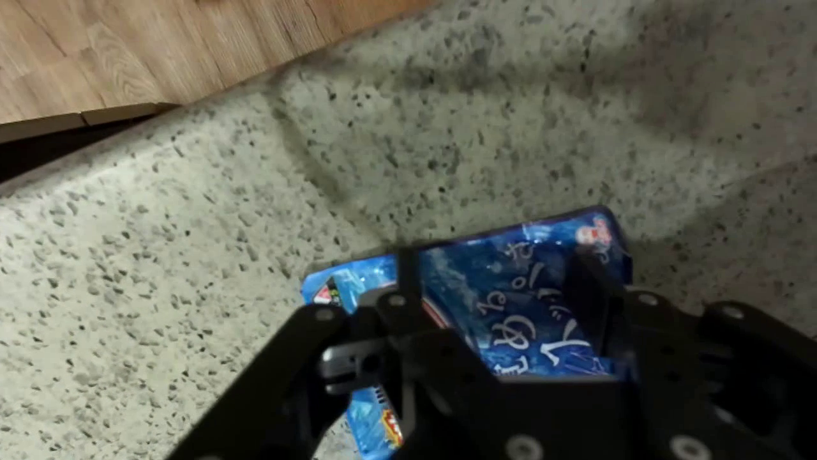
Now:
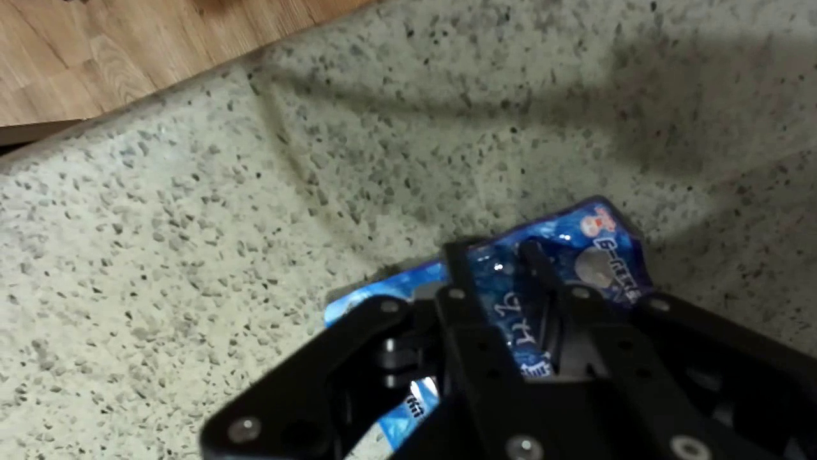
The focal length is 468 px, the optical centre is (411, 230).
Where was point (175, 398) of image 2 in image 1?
[120, 439]
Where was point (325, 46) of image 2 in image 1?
[249, 110]
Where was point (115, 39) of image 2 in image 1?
[112, 27]
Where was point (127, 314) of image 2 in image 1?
[70, 362]
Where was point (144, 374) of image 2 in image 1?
[89, 416]
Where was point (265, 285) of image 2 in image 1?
[202, 336]
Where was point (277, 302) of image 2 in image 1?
[214, 352]
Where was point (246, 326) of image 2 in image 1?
[185, 373]
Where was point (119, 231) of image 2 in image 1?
[55, 286]
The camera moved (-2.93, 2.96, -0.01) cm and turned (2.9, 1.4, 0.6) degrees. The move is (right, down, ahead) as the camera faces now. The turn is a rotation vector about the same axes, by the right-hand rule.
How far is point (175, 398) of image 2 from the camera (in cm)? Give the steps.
Match in image 1: (120, 439)
Lens distortion: small
Corrected for the turn = (120, 439) rotated by (-2.9, -1.4, -0.6) degrees = (99, 475)
Parallax in y = 475 − 398 = 77 px
Pixels from centre = 475 − 230 = 245 px
Depth = (focal length × move down − pixels from centre × move ahead) / parallax = (468 × 2.96 − 245 × (-0.01)) / 77 = (1385.28 − (-2.45)) / 77 = 1387.73 / 77 = 18.0 cm
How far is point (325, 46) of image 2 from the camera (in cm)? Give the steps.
Match in image 1: (249, 110)
Lens distortion: small
Corrected for the turn = (249, 110) rotated by (-2.9, -1.4, -0.6) degrees = (237, 136)
Parallax in y = 136 − 46 = 90 px
Pixels from centre = 136 − 230 = -94 px
Depth = (focal length × move down − pixels from centre × move ahead) / parallax = (468 × 2.96 − (-94) × (-0.01)) / 90 = (1385.28 − 0.94) / 90 = 1384.34 / 90 = 15.4 cm
